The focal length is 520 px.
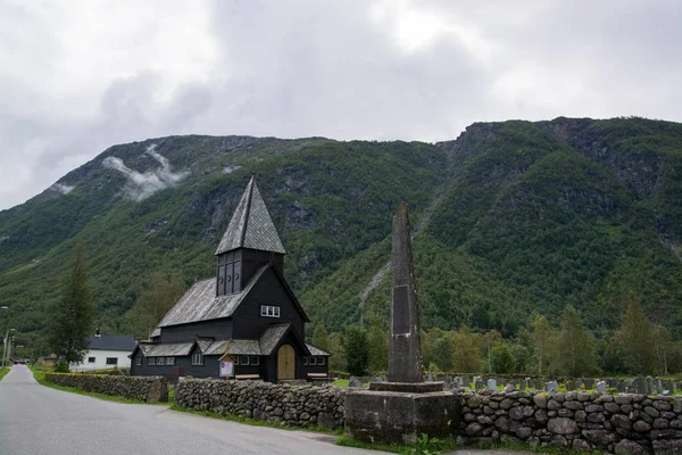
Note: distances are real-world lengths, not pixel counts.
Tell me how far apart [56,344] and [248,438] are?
203ft

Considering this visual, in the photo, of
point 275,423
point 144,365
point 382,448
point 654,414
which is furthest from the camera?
point 144,365

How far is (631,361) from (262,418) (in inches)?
2563

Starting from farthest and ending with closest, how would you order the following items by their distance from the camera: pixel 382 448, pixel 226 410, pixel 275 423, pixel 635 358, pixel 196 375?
pixel 635 358 → pixel 196 375 → pixel 226 410 → pixel 275 423 → pixel 382 448

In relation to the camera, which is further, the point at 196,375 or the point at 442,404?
the point at 196,375

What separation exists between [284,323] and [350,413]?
100ft

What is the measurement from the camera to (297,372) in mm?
39531

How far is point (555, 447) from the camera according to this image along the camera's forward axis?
9.84 meters

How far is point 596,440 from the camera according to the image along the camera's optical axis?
30.9 ft

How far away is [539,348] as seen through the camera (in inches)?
3009

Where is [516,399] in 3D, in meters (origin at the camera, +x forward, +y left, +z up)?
(10.59, -3.59, -3.52)

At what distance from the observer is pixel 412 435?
10445 mm

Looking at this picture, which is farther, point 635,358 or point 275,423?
point 635,358

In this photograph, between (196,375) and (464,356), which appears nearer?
(196,375)

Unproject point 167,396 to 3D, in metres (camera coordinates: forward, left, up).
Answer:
(25.56, 8.55, -8.33)

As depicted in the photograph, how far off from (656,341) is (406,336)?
70836mm

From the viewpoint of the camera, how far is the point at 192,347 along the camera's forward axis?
40.3 meters

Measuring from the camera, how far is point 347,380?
5241 cm

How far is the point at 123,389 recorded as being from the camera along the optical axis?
28.3 meters

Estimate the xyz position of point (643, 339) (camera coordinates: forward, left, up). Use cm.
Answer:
(6444, -3768, -1393)

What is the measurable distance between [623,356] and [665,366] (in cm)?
511

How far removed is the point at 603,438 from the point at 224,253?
3908cm

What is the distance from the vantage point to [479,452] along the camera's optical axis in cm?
1023
